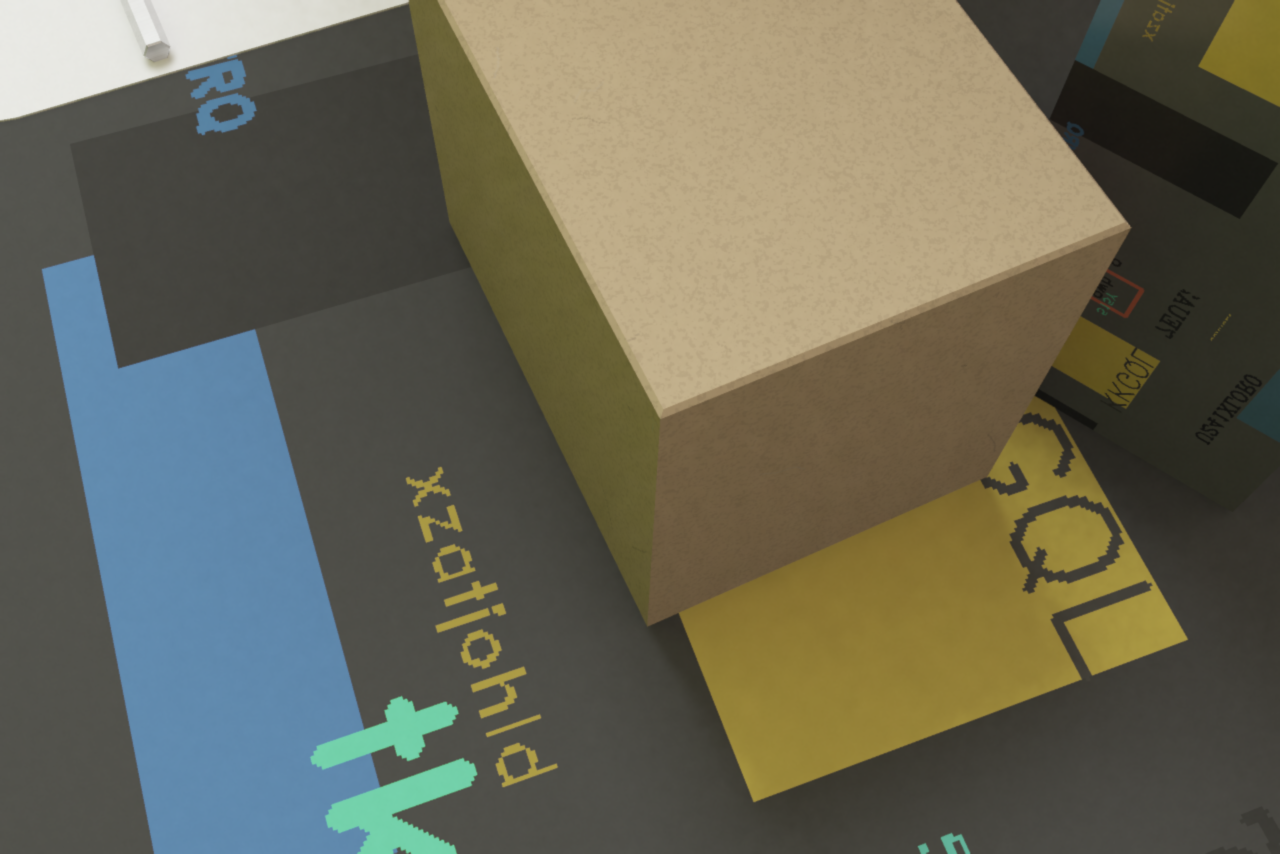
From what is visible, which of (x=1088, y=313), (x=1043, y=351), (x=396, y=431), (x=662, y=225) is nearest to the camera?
(x=662, y=225)

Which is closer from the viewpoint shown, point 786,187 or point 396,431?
point 786,187

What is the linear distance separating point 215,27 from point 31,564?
0.136 m

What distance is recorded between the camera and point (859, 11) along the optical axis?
20.6 centimetres

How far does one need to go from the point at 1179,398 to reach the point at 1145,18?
3.20 inches

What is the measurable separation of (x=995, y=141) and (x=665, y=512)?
7.3cm

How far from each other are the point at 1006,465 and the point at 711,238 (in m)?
0.106

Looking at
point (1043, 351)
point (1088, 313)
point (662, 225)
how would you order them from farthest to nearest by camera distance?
point (1088, 313) → point (1043, 351) → point (662, 225)

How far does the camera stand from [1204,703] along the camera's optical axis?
0.794ft

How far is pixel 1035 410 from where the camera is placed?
10.61 inches

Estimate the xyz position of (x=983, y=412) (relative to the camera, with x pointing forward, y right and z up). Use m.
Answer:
(0.228, 0.059, 0.002)

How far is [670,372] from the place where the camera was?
176 millimetres

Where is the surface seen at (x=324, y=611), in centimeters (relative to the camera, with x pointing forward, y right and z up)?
(24.8, -5.9, -3.4)

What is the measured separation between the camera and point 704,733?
0.238 metres

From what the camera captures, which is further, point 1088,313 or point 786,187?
point 1088,313

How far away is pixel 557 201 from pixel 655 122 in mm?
20

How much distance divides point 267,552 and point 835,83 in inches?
5.36

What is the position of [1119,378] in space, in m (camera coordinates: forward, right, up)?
(0.250, 0.090, 0.009)

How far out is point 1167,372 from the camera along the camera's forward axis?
0.240m

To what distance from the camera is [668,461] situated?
0.610ft

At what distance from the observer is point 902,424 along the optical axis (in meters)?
0.215

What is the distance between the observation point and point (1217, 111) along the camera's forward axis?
7.55 inches

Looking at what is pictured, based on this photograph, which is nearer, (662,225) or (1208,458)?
(662,225)
